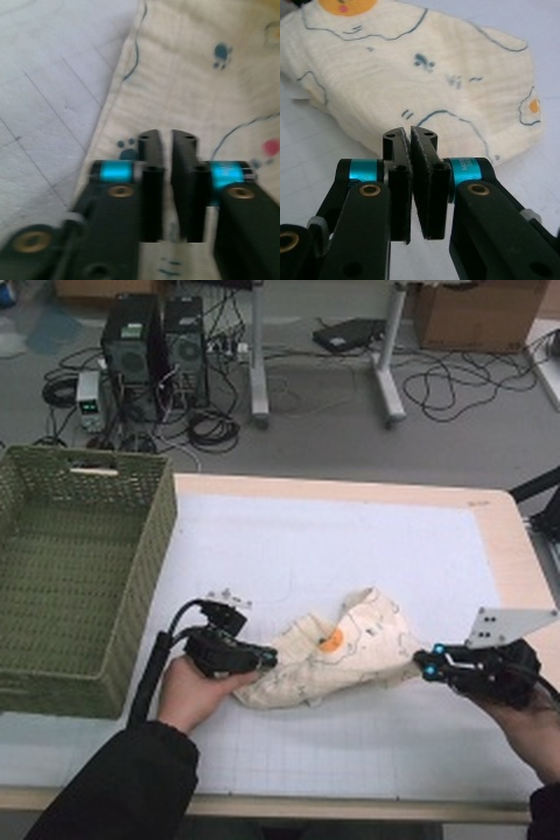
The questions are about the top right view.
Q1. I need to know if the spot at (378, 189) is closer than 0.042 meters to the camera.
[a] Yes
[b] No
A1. b

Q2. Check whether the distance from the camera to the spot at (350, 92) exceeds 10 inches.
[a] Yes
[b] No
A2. b

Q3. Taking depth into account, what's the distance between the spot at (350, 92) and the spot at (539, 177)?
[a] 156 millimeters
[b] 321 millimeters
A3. a

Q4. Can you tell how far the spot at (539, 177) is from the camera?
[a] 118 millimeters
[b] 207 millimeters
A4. b

